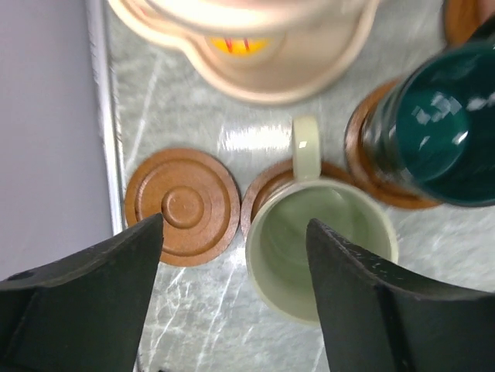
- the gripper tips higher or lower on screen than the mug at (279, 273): Higher.
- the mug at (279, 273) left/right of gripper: Right.
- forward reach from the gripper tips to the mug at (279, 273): 0.017 meters.
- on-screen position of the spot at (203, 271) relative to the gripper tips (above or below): Below.
